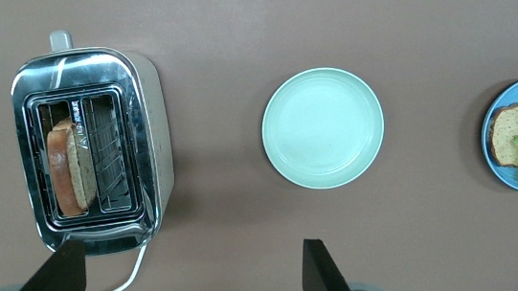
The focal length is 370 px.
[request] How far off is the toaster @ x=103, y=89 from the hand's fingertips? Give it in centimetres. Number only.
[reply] 29.7
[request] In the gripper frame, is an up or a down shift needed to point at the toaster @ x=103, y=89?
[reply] up
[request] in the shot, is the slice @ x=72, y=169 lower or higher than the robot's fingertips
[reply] higher
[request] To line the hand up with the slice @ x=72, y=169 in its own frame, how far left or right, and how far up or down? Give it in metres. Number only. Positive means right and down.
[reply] -0.148, 0.026
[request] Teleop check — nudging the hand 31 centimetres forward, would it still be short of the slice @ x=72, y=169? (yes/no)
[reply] no
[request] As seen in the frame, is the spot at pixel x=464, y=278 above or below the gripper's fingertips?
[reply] below
